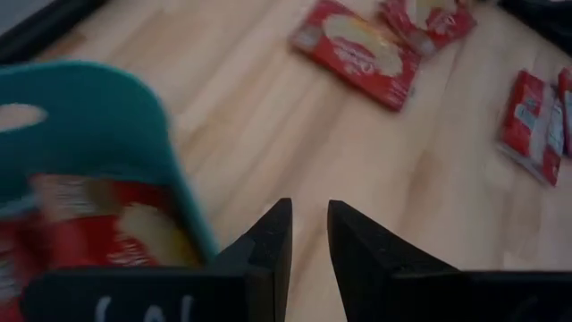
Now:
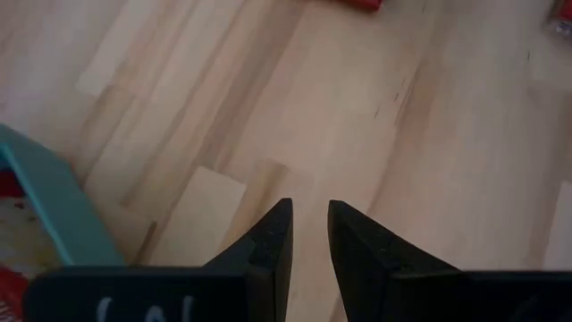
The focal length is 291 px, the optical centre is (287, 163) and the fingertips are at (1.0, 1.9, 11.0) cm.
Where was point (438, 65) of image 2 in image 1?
[434, 156]
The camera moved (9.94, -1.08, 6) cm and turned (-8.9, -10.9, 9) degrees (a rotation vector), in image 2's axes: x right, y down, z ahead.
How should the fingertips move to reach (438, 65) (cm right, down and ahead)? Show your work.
Match in image 1: (434, 156)
Lens distortion: small
Corrected for the turn = (434, 156) rotated by (8.9, 10.9, -9) degrees = (509, 75)
Shift in x = 509 - 438 = 71 px
Pixels from centre = 509 - 287 = 222 px
Depth = (focal length × move right - pixels from centre × move ahead) / shift = (291 × 9.94 - 222 × 6) / 71 = (2892.54 - 1332) / 71 = 1560.54 / 71 = 22.0 cm
Right of the camera = (x - centre x) × depth / focal length = (438 - 287) × 22.0 / 291 = 11.4 cm
Down from the camera = (y - centre y) × depth / focal length = (65 - 163) × 22.0 / 291 = -7.4 cm
From the fingertips = (right, down, depth) - fingertips = (11.4, -7.4, 22.0) - (1.0, 1.9, 11.0) = (10.4, -9.3, 11.0) cm
Would the fingertips close on that exact spot? no
